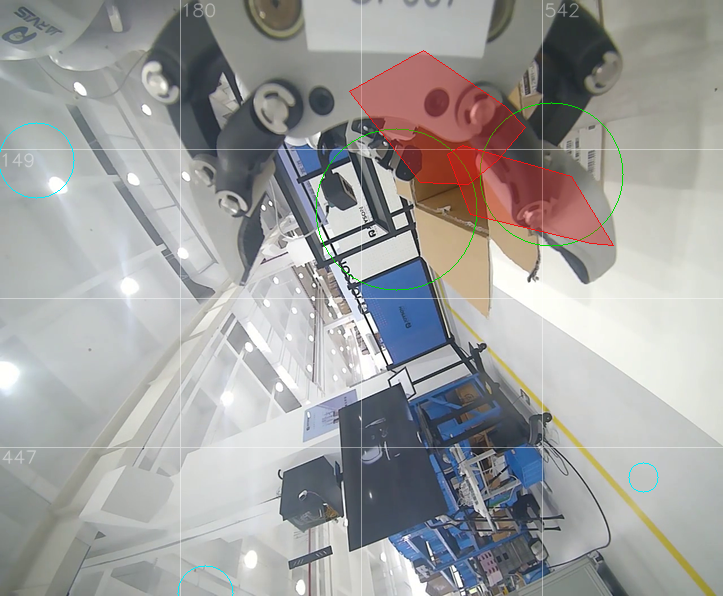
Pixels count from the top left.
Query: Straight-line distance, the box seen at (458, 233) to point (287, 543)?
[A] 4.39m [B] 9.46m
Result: [B]
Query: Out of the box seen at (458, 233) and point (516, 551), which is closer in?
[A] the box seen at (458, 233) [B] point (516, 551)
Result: [A]
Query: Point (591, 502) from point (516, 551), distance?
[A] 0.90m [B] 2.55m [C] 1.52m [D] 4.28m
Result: [B]
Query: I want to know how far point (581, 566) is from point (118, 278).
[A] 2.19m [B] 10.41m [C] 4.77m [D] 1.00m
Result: [B]
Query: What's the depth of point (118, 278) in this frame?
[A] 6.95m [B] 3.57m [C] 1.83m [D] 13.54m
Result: [A]
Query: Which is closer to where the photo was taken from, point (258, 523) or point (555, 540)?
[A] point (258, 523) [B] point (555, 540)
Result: [B]
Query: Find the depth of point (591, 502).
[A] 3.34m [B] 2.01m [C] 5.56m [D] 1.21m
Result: [B]
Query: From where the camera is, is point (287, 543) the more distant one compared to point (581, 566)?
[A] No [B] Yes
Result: [B]
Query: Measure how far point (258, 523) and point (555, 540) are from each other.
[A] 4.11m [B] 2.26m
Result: [A]
